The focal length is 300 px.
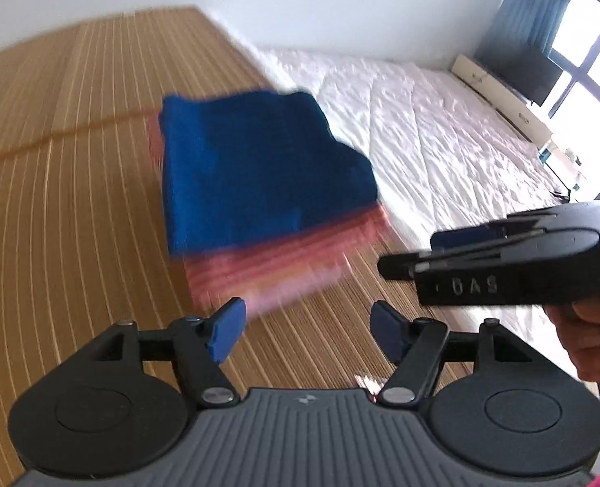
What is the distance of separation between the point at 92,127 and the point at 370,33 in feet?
5.965

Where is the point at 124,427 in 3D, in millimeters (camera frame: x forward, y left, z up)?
(46, 35, -37)

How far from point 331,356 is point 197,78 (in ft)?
2.159

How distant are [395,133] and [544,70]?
6.474ft

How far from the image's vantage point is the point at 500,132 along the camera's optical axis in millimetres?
1706

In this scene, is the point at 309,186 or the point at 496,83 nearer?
the point at 309,186

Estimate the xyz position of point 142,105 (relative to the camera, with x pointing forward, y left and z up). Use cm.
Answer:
(52.7, 33.0, 28.2)

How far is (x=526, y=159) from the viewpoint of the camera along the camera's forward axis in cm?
161.0

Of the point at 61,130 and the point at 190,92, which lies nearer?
the point at 61,130

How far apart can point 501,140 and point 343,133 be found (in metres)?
1.293

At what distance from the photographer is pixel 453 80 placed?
2041mm

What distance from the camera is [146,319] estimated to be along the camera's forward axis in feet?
1.059

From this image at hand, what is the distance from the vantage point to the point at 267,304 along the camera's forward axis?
338mm

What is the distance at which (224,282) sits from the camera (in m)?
0.258

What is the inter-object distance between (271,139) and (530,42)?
293.7 cm

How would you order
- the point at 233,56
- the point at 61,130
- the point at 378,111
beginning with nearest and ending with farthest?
the point at 61,130, the point at 233,56, the point at 378,111

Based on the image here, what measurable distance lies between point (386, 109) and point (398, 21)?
34.42 inches

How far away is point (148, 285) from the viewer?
1.138 ft

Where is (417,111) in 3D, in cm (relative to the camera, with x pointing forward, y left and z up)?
(147.8, -63.9, 72.0)

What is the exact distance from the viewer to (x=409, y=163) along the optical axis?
1.152 metres

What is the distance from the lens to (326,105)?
4.077 feet

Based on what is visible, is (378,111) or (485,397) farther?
(378,111)

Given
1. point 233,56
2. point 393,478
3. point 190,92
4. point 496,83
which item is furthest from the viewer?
point 496,83
